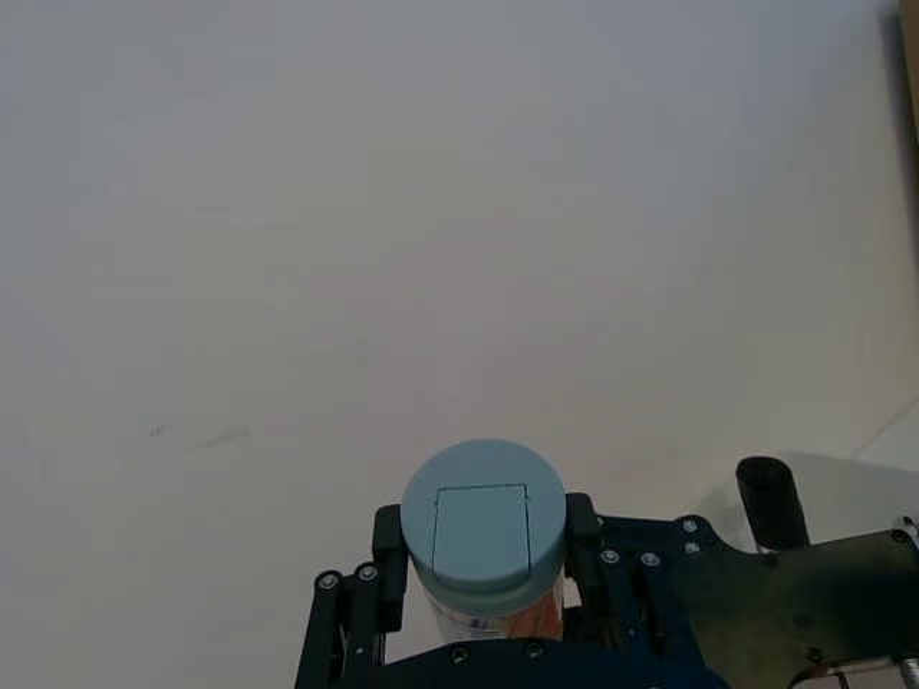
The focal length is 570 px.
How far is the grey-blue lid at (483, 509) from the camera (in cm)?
17.4
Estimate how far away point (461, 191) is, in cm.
45.0
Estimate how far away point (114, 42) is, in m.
0.34
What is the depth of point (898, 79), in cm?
72.2
